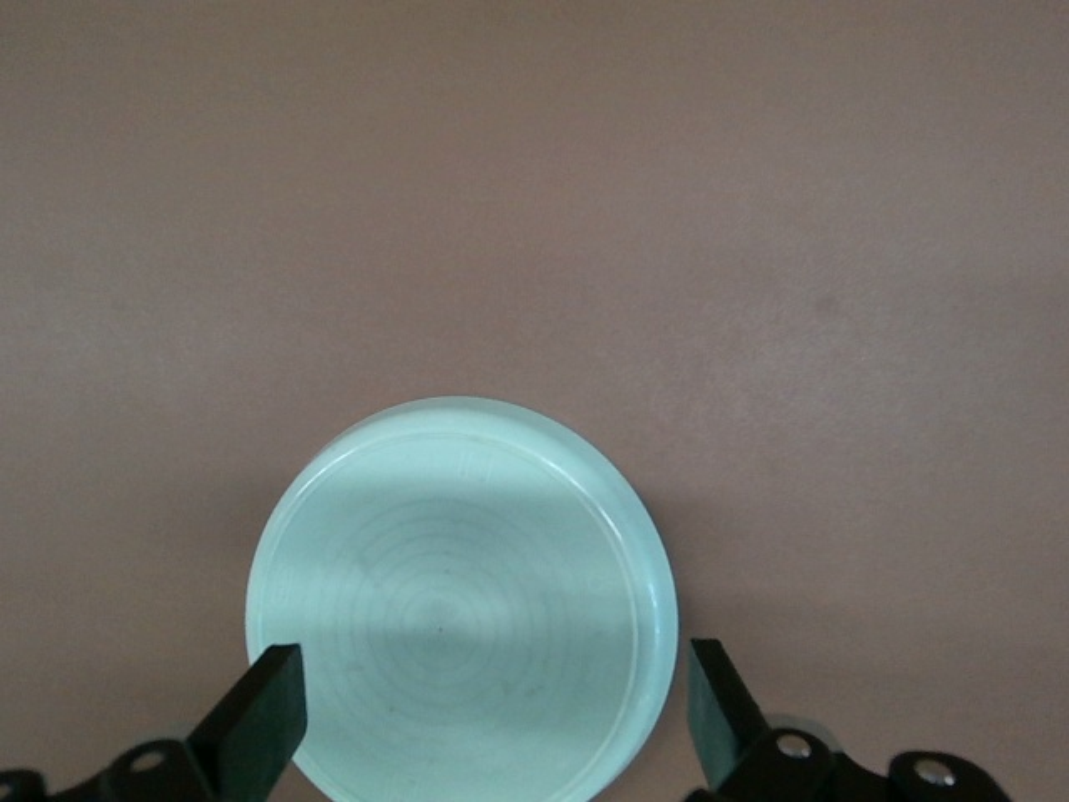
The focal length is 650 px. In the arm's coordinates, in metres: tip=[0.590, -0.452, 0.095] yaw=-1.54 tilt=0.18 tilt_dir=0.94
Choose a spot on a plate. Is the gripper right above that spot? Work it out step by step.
Plate: pixel (461, 567)
Going straight down, the gripper lands at: (542, 579)
Offset right in the picture ≈ -0.031 m
Offset up in the picture ≈ 0.004 m
Picture right, in the arm's axes = (cos(yaw), sin(yaw)) = (cos(-1.54), sin(-1.54)) = (0.031, -1.000)
Picture up, in the arm's axes = (-sin(yaw), cos(yaw)) = (1.000, 0.031)
Move = offset right · picture right + offset up · picture up = -0.031 · (0.031, -1.000) + 0.004 · (1.000, 0.031) = (0.003, 0.031) m
Target = tip + move = (0.590, -0.452) + (0.003, 0.031) = (0.593, -0.421) m
Distance to move = √(0.003² + 0.031²) = 0.031 m
Lined up (within 0.02 m)? 0.031 ≥ 0.02, so no
